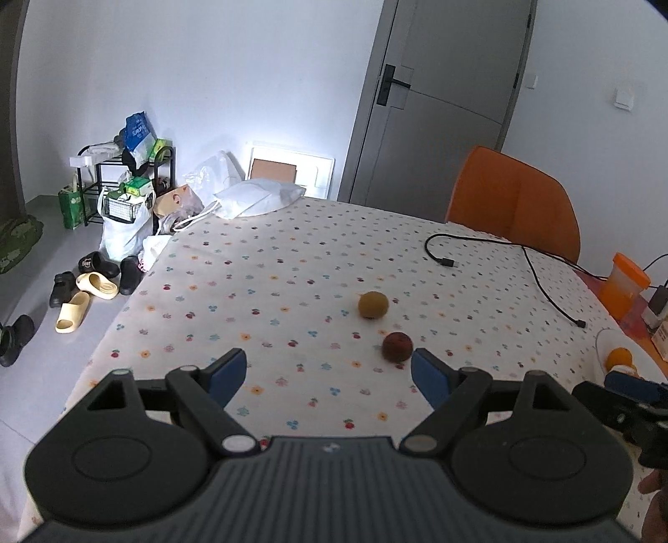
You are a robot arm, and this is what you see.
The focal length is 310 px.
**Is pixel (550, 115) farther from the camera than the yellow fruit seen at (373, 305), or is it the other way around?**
Pixel (550, 115)

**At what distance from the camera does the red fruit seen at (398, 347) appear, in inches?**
Roughly 9.7in

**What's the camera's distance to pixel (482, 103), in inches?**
Roughly 56.1in

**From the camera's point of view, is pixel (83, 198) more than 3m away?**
No

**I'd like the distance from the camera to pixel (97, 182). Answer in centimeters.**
Roughly 154.2cm

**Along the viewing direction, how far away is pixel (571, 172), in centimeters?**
Roughly 101.1cm

